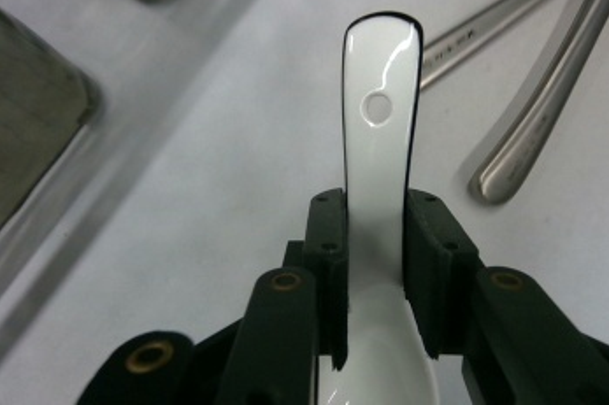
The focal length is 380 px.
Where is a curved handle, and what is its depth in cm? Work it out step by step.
Pixel: (499, 179)
Opposite edges: (528, 80), (566, 99)
Size in pixels = √((566 − 528)² + (99 − 80)²) = 42 px
True size ≈ 1.6 cm
Depth = focal length × true size / size in pixels = 380 × 1.6 / 42 = 14.5 cm
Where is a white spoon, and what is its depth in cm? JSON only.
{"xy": [385, 376], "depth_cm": 9.3}
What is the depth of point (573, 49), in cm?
15.0
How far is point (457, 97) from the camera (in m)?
0.145
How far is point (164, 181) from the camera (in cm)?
13.1
